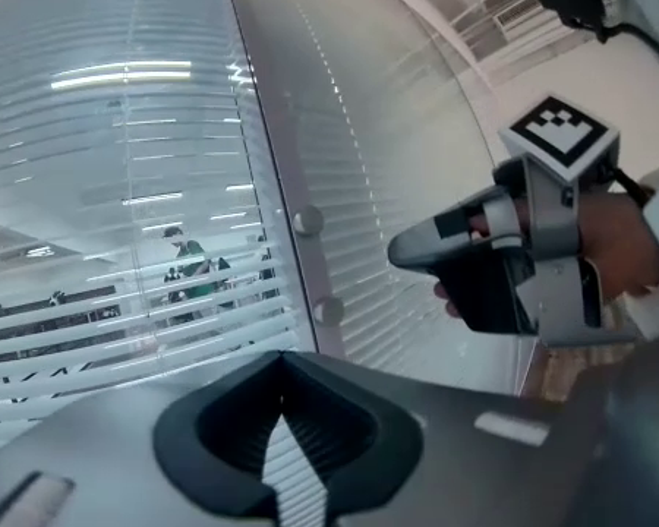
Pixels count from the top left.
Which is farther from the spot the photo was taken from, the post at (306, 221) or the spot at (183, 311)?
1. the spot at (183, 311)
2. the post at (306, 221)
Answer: 2
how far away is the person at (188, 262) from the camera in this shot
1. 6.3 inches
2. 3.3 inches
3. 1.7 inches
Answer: 1
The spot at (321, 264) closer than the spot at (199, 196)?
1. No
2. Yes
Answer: 1
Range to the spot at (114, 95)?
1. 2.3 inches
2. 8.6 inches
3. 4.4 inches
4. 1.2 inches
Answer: 3
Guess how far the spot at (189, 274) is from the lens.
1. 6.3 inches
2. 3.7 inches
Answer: 1
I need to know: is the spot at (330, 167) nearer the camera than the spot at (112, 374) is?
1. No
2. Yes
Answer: 1
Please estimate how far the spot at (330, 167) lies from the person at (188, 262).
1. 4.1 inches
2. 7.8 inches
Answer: 2
